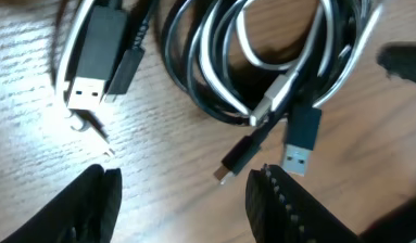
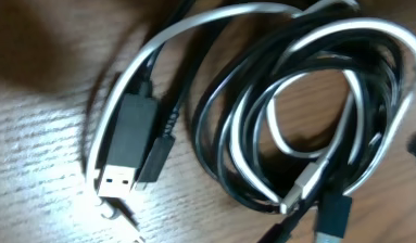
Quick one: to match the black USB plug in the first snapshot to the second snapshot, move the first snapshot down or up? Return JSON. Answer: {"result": "down"}
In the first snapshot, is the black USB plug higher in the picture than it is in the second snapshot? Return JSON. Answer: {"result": "yes"}
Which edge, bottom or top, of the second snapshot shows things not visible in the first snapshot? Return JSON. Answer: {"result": "top"}
